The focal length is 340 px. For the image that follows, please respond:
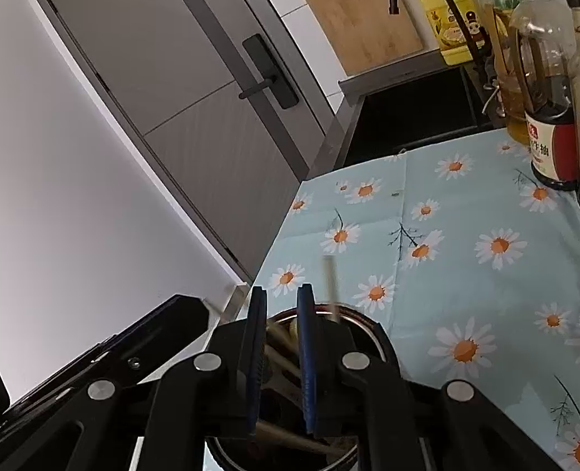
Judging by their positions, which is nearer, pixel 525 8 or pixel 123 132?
pixel 525 8

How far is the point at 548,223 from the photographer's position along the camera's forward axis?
310 mm

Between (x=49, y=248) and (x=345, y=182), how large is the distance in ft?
3.984

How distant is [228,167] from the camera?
4.701ft

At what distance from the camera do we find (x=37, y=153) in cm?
111.8

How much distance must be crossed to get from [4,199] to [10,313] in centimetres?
44.7

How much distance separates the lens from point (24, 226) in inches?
41.60

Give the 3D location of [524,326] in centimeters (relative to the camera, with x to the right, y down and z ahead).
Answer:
(21.7, 8.7, 25.5)

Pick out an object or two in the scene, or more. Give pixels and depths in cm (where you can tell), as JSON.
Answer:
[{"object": "sink", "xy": [416, 110], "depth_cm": 81.0}, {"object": "utensil holder", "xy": [299, 466]}, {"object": "blurred chopstick", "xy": [330, 289], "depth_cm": 43.4}, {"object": "tablecloth", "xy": [477, 243], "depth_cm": 35.6}]

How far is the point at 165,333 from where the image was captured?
5.21 inches

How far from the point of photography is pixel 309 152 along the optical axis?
4.097ft

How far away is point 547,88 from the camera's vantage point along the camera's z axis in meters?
0.272

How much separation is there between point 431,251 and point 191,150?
1.260 metres

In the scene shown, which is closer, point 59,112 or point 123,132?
point 59,112

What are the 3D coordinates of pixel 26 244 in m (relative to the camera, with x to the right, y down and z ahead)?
(-1.036, 0.057, 1.058)

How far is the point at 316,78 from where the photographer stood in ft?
3.358

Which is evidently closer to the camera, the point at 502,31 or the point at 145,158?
the point at 502,31

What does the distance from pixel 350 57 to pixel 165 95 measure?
77.4cm
